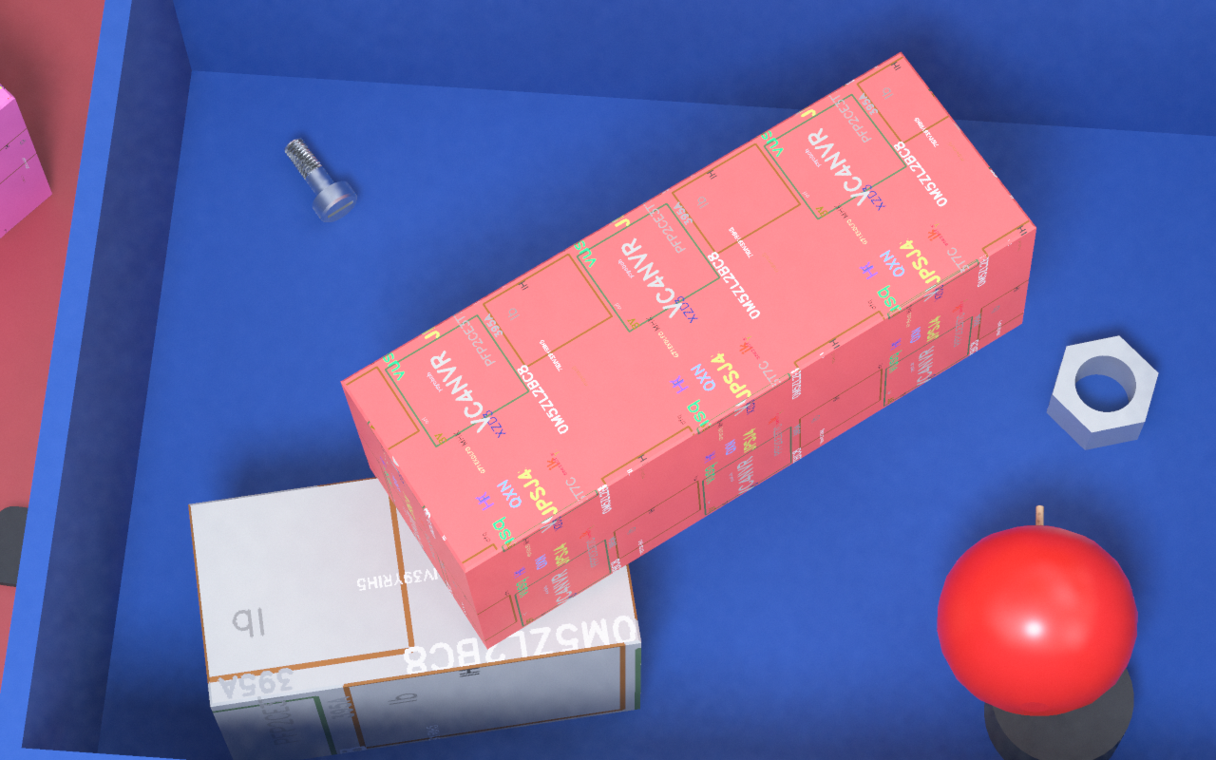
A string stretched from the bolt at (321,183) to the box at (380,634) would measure 0.197m.
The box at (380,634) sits 0.982m from the camera.
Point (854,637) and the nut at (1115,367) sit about 0.131m from each other.
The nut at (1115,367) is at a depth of 1.084m.
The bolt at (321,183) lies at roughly 1.109m from the camera.
